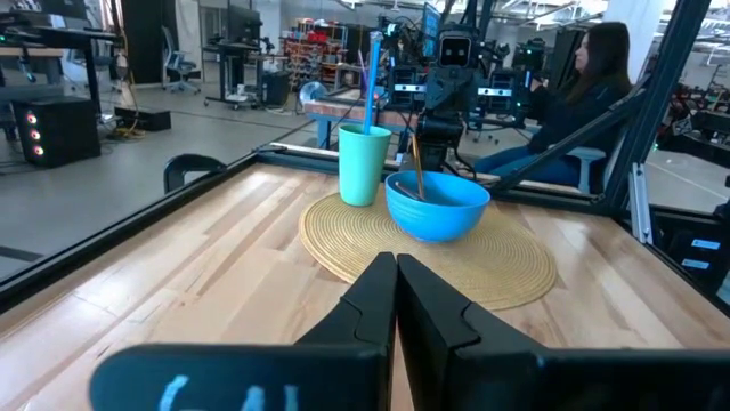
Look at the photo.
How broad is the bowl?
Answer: about 5.0 inches
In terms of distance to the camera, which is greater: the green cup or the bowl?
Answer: the green cup
